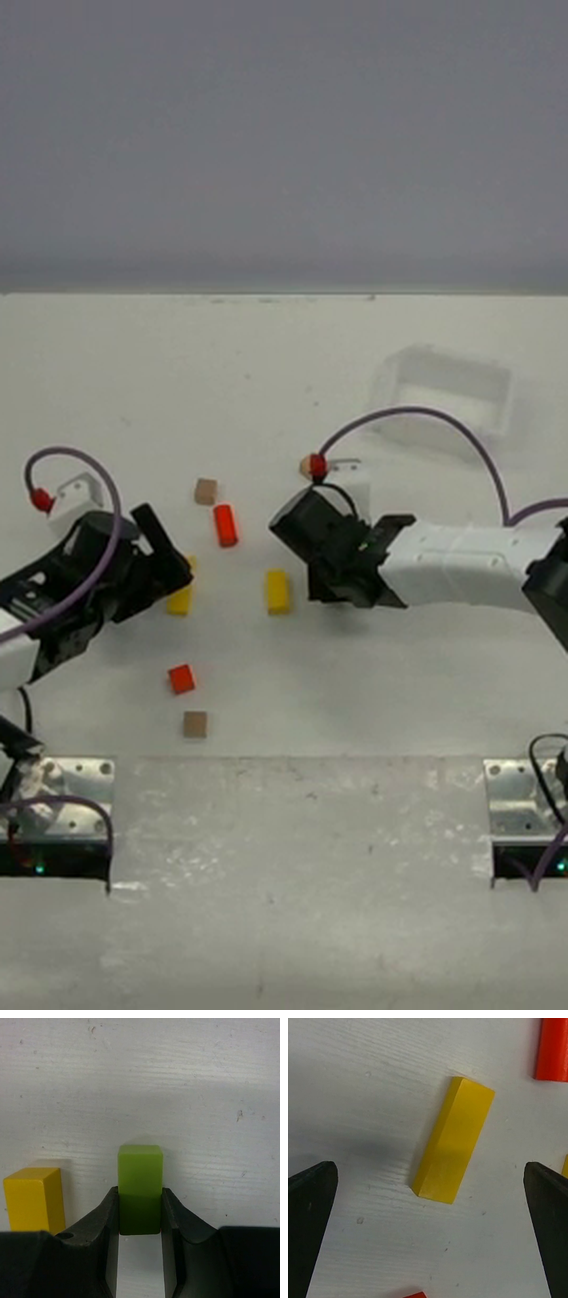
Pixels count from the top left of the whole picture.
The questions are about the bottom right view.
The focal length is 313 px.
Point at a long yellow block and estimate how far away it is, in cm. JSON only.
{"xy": [454, 1138], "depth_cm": 18.6}
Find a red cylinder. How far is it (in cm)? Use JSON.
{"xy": [559, 1040], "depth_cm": 19.9}
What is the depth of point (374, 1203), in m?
0.185
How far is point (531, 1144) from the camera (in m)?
0.226
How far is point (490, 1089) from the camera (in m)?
0.189
